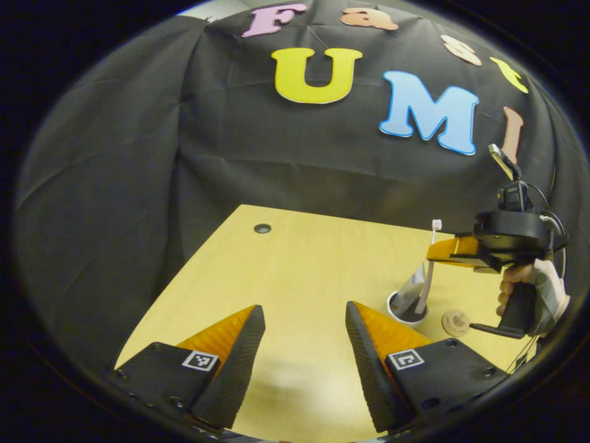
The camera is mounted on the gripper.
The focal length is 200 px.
What is the distance between the camera and the small white cup at <407, 307>?
Answer: 0.268 meters
What is the distance between the camera and the toothbrush at <426, 287>?
Answer: 0.245 meters
What is the distance between the camera and the yellow wooden table at <294, 271>?
Answer: 0.448 meters
